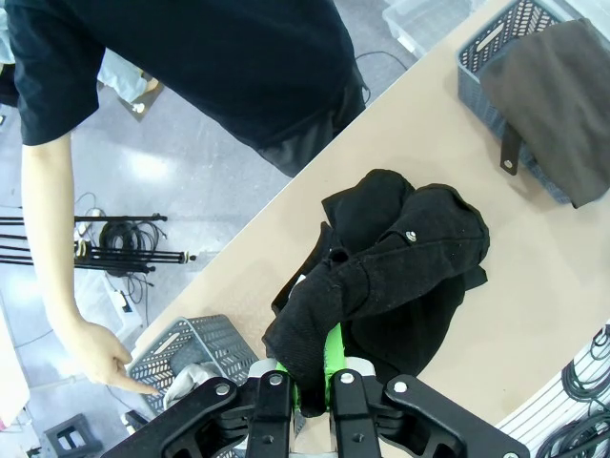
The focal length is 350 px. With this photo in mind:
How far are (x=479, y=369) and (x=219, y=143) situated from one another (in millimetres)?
1593

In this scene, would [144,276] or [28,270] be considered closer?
[144,276]

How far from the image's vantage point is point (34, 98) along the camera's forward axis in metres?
0.311

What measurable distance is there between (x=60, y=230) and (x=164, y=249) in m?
1.490

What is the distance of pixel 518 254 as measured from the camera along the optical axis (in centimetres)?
49.9

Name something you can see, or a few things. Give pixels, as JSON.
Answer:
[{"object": "black garment", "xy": [400, 259]}]

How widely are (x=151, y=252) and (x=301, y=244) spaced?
1.094 metres

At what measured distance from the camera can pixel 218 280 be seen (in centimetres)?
67.7

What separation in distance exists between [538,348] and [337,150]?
1.669 feet

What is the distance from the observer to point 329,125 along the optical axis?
788mm

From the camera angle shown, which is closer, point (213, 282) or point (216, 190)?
point (213, 282)

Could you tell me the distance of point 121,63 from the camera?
160.7cm

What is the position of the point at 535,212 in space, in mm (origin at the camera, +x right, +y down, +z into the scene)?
(391, -31, 493)

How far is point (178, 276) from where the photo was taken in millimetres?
1753

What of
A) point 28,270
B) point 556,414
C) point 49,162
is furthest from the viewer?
point 28,270

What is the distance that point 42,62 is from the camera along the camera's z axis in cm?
29.4

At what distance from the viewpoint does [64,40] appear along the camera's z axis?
0.983ft

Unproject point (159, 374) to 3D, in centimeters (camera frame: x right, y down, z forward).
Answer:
(-31.2, 31.0, 65.7)
